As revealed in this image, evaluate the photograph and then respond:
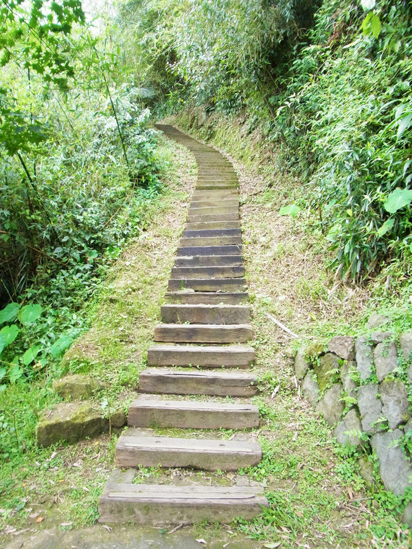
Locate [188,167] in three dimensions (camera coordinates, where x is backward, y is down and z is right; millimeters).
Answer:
(-8977, -3089, -503)

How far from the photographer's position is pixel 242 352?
3.44 m

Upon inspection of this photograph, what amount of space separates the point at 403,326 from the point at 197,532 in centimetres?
210

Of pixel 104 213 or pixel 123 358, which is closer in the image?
pixel 123 358

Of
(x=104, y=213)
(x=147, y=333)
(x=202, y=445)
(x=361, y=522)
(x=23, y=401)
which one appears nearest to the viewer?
(x=361, y=522)

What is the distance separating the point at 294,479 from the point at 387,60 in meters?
4.16

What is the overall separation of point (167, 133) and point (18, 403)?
12.5m

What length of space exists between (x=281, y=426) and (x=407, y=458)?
1086 mm

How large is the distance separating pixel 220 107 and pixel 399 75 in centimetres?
778

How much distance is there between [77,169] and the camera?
6168 millimetres

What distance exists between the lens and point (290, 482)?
245 centimetres

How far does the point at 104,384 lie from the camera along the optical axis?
321 centimetres

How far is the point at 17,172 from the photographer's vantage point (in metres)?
4.64

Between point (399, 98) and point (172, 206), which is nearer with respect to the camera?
point (399, 98)

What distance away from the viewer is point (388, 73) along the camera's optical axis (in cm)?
320

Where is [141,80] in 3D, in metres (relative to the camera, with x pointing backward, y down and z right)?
(-12.41, -7.71, -2.58)

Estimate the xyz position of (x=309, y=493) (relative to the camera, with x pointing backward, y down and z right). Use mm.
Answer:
(-2328, 1636, 770)

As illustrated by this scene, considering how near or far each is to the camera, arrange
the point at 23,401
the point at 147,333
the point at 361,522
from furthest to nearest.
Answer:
1. the point at 147,333
2. the point at 23,401
3. the point at 361,522

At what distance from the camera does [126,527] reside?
90.1 inches

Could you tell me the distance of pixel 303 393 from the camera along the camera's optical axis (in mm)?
3111

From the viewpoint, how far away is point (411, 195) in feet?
8.84

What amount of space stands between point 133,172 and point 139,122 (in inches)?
52.8

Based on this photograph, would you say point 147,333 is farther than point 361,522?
Yes
